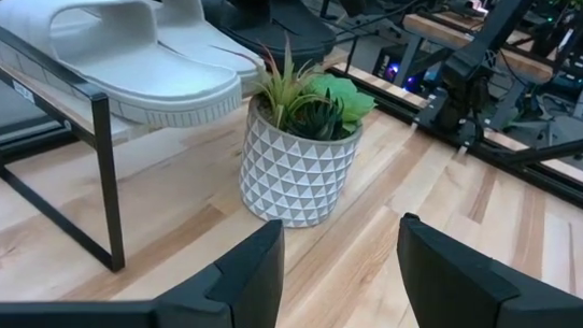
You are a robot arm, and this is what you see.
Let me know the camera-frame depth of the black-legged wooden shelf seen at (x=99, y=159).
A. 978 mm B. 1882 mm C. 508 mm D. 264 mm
D
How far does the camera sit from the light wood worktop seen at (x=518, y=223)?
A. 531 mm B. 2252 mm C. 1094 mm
A
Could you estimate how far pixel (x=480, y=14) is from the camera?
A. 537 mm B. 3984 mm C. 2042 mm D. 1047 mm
C
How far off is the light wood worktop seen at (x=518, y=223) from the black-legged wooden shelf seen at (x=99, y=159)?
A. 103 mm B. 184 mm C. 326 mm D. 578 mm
D
